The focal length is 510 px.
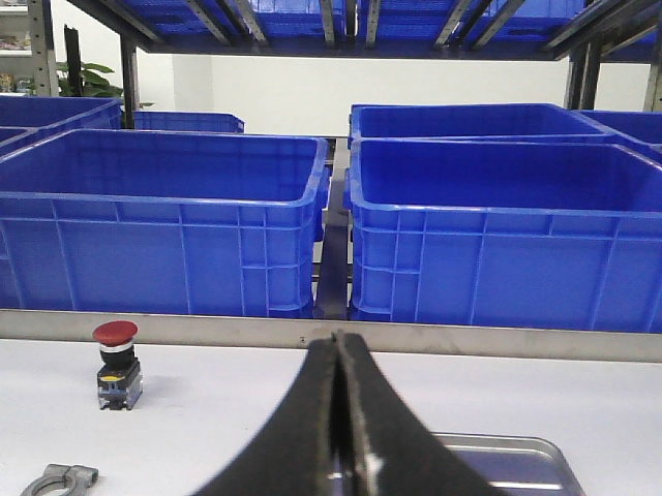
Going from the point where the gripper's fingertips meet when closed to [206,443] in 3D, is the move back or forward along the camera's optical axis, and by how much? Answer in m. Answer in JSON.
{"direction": "forward", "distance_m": 0.319}

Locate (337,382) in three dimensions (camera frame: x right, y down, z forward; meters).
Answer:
(0.002, 0.026, 0.092)

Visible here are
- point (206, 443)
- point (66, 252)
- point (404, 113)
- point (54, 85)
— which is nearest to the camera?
point (206, 443)

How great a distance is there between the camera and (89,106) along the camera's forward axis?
3.726 feet

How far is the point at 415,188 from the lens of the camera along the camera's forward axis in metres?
0.846

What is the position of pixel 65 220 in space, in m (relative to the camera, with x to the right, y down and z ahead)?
(-0.288, -0.017, 0.564)

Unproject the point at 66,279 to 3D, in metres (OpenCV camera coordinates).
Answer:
(-0.304, 0.050, 0.598)

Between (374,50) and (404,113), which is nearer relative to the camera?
(404,113)

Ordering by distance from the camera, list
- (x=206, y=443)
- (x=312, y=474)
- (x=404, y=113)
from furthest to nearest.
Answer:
(x=404, y=113), (x=206, y=443), (x=312, y=474)

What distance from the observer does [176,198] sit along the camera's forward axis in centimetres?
55.2

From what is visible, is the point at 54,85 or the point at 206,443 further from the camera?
the point at 54,85

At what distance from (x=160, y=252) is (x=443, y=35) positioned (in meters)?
1.833

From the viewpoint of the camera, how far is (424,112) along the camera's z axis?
1104 millimetres

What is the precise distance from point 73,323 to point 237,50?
2.037 meters

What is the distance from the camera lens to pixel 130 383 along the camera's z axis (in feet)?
1.566

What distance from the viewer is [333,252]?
2.501 feet

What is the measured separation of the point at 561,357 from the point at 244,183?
538 mm

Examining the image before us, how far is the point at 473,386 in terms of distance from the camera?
530 mm

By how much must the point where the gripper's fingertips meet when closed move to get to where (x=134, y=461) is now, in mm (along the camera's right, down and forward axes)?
(-158, 150, 298)

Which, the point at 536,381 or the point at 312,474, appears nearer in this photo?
the point at 312,474

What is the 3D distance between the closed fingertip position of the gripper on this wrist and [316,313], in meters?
0.493

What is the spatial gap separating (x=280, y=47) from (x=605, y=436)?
2.256 metres

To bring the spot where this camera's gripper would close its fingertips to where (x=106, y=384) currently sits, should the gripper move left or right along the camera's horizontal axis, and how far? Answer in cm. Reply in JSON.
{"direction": "left", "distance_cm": 20.5}

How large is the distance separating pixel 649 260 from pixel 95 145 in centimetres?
80.2

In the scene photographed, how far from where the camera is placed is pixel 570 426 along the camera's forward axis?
0.471 m

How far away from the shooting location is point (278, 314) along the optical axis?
603 mm

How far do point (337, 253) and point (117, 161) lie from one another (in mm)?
405
